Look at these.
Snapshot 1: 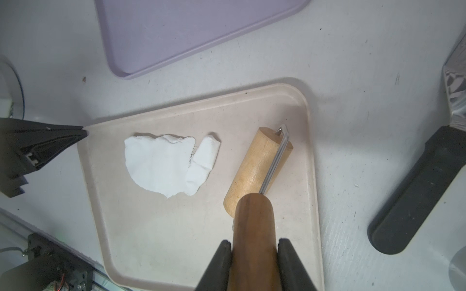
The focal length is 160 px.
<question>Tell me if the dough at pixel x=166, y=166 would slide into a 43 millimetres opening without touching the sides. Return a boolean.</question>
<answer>False</answer>
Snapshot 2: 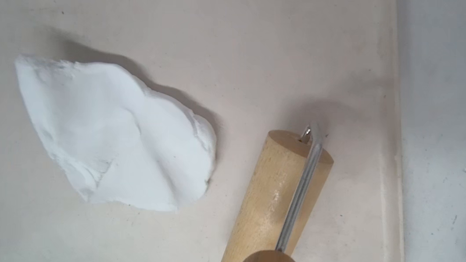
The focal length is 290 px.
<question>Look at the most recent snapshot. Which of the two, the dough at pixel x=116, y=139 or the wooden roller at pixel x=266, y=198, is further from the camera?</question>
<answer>The dough</answer>
